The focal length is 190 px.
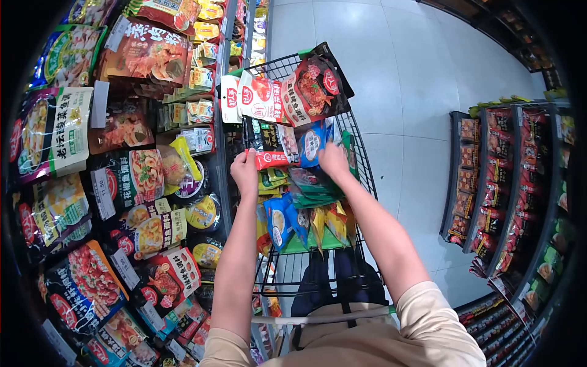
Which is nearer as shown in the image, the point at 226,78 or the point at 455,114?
the point at 226,78

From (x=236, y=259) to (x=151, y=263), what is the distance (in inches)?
13.85

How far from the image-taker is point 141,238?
384mm

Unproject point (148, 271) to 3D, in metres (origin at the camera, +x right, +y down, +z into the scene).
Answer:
(-0.449, 0.256, 0.403)

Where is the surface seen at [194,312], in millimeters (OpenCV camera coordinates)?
(-480, 596, 659)

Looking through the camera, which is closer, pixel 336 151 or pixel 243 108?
pixel 336 151

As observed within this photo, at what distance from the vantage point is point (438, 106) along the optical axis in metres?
1.092

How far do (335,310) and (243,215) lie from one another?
0.435m

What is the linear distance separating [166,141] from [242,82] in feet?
1.386

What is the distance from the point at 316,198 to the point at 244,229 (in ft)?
0.798

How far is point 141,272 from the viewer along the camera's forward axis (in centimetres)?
38.0

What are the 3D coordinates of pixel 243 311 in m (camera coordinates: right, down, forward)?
(-0.102, 0.243, 0.304)

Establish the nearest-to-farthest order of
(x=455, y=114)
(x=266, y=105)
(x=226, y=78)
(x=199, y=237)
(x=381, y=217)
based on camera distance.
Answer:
1. (x=381, y=217)
2. (x=226, y=78)
3. (x=266, y=105)
4. (x=199, y=237)
5. (x=455, y=114)

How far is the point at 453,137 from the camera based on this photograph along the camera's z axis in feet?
3.353

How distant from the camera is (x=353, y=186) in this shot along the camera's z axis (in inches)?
16.00

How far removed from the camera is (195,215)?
0.720m

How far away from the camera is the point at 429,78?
103.3cm

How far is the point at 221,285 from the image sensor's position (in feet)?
1.079

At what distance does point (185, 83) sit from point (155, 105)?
332 millimetres

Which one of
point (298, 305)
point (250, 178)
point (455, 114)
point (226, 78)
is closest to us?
point (250, 178)

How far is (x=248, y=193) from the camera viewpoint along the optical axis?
1.474 feet

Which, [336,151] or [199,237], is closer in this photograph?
[336,151]

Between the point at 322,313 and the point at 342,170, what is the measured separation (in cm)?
47.4
